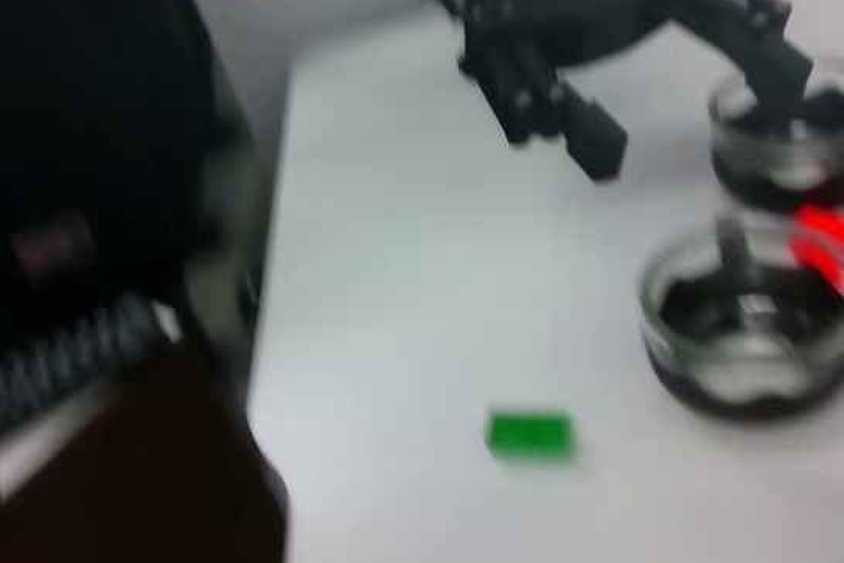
What would a ruler say the green block at (532, 434) is, lengthwise (cm)? Roughly is fine.
=> 3 cm
